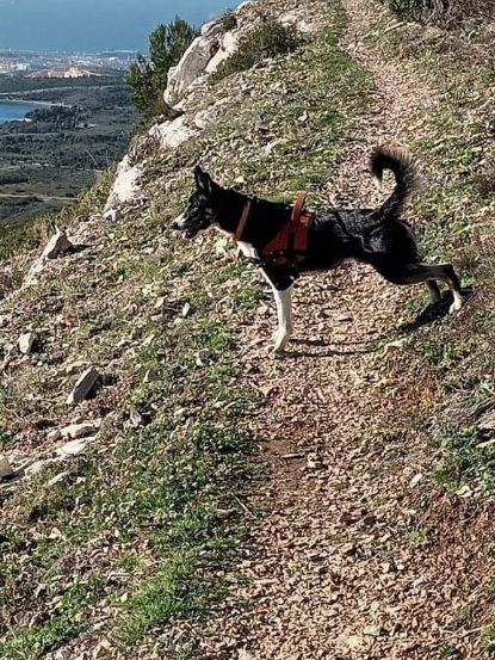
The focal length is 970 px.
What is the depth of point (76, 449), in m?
8.53
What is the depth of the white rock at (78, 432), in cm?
893.8
